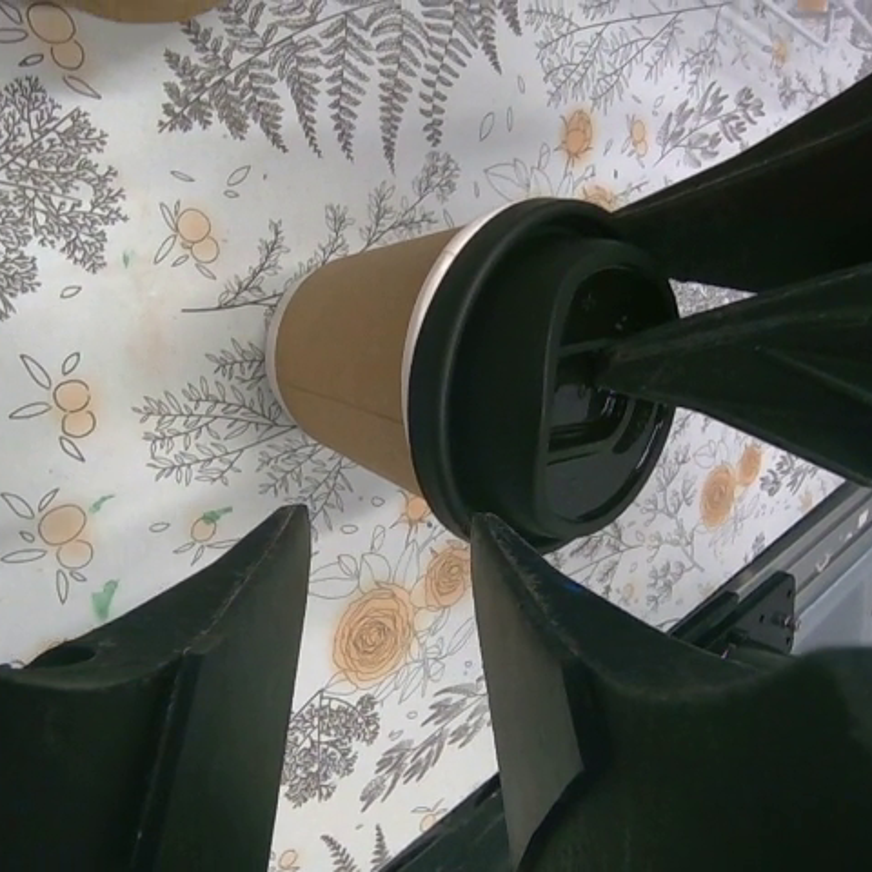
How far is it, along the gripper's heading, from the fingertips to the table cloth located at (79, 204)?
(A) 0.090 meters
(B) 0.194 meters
(A)
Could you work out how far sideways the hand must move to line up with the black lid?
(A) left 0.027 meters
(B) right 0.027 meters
(B)
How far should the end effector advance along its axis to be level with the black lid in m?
0.013 meters
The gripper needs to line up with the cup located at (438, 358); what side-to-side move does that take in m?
right 0.010 meters
